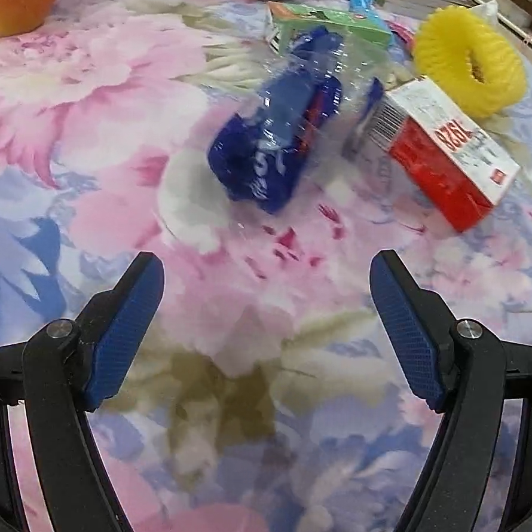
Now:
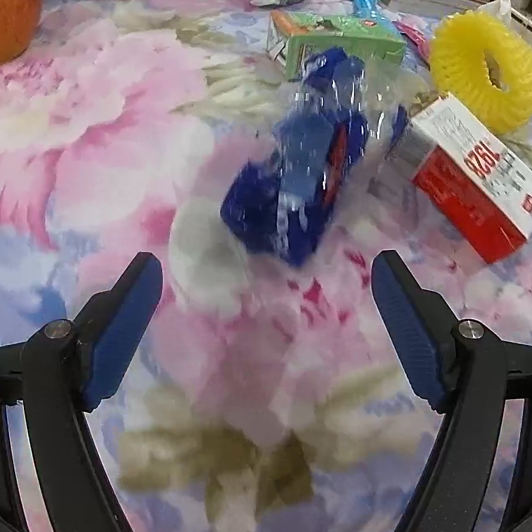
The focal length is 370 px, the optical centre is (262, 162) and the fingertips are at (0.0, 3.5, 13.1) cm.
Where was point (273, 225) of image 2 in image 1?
[253, 171]
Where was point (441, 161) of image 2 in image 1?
[413, 132]
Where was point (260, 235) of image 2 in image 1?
[241, 183]
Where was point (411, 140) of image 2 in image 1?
[385, 111]
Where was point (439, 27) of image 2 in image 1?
[423, 23]
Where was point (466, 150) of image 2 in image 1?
[438, 125]
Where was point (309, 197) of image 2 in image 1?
[286, 146]
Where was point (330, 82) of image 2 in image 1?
[312, 52]
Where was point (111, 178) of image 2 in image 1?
[113, 130]
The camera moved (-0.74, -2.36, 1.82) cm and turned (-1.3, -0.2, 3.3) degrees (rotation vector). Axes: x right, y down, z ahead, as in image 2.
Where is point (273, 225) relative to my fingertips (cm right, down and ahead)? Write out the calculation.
Match in image 1: (253, 171)
Lens distortion: small
Without the rotation = (253, 171) rotated by (1.3, 0.2, -3.3) degrees = (255, 163)
Shift in y = 163 - 225 = -62 px
Pixels from centre = 163 - 162 = 1 px
Depth = (focal length * move down - pixels from centre * move ahead) / shift = (370 * (-2.36) - 1 * 1.82) / (-62) = (-873.2 - 1.82) / (-62) = -875.02 / (-62) = 14.1 cm
Right of the camera = (x - centre x) * depth / focal length = (273 - 262) * 14.1 / 370 = 0.4 cm
Down from the camera = (y - centre y) * depth / focal length = (225 - 162) * 14.1 / 370 = 2.4 cm
Offset = (right, down, depth) - fingertips = (0.4, 2.4, 14.1) - (0.0, 3.5, 13.1) = (0.4, -1.1, 1.0) cm
Between the fingers? maybe
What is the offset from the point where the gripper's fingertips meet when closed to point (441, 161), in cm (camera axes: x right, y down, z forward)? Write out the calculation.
Match in image 1: (413, 132)
Lens distortion: large, but it has little effect on this depth
Without the rotation = (413, 132) rotated by (1.3, 0.2, -3.3) degrees = (413, 115)
Shift in y = 115 - 161 = -46 px
Pixels from centre = 115 - 162 = -47 px
Depth = (focal length * move down - pixels from centre * move ahead) / shift = (370 * (-2.36) - (-47) * 1.82) / (-46) = (-873.2 - (-85.54)) / (-46) = -787.66 / (-46) = 17.1 cm
Right of the camera ~ 9.0 cm
Down from the camera ~ 0.0 cm
Offset = (right, down, depth) - fingertips = (9.0, 0.0, 17.1) - (0.0, 3.5, 13.1) = (9.0, -3.5, 4.0) cm
Between the fingers? no
